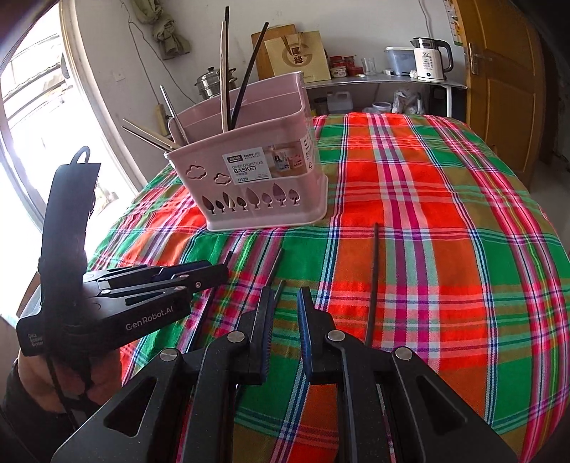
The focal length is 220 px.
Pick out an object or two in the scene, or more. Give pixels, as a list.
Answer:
- white kettle (429, 59)
- orange-brown door (506, 89)

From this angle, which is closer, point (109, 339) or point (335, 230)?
point (109, 339)

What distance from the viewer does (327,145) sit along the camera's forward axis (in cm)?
33.9

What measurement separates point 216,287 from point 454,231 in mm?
228

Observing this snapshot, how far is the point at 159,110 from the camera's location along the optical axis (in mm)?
1109

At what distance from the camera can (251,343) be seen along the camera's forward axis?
0.077m

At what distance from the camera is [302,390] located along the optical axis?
0.116 m

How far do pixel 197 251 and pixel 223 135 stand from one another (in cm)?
13.3

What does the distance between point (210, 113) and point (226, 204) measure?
0.124m

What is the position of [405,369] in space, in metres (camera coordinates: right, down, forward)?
(0.042, 0.045, 0.057)

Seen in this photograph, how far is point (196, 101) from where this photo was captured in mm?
1408

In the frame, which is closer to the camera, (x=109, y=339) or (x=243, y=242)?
(x=109, y=339)

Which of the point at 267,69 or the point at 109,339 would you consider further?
the point at 267,69

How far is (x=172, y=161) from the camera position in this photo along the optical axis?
0.193m

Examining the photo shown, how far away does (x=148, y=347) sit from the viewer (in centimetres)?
16.3

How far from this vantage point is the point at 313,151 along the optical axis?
194 millimetres

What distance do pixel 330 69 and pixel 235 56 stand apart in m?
0.706

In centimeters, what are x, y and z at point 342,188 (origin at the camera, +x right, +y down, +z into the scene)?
(6.9, -5.9, 24.5)
